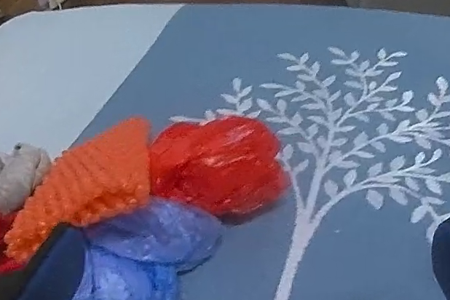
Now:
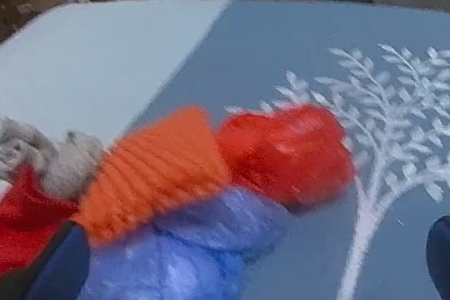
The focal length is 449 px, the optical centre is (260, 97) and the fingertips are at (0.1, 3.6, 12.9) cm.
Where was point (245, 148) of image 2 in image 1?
[177, 160]
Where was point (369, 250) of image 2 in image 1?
[304, 260]
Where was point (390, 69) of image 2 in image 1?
[337, 73]
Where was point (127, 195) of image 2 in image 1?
[56, 213]
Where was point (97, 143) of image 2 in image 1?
[44, 155]
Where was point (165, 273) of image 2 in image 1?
[96, 286]
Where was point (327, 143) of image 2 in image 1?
[258, 153]
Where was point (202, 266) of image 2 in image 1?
[133, 279]
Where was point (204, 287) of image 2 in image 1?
out of view
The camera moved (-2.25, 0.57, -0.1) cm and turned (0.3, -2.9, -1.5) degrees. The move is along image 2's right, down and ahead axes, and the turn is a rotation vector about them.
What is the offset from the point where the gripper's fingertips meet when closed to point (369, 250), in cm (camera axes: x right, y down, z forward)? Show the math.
In image 1: (304, 260)
Lens distortion: too large to triangulate
Depth by eye ≈ 19.9 cm
Right of the camera ≈ 5.2 cm
Down from the camera ≈ 7.2 cm
From the fingertips = (right, down, depth) - fingertips = (5.2, 7.2, 19.9) - (0.1, 3.6, 12.9) = (5.1, 3.6, 7.0) cm
Between the fingers? no
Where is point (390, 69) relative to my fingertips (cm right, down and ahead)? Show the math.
In image 1: (337, 73)
Lens distortion: too large to triangulate
Depth by eye ≈ 31.2 cm
Right of the camera ≈ 9.4 cm
Down from the camera ≈ -2.0 cm
From the fingertips = (right, down, depth) - fingertips = (9.4, -2.0, 31.2) - (0.1, 3.6, 12.9) = (9.3, -5.6, 18.3) cm
Between the fingers? no
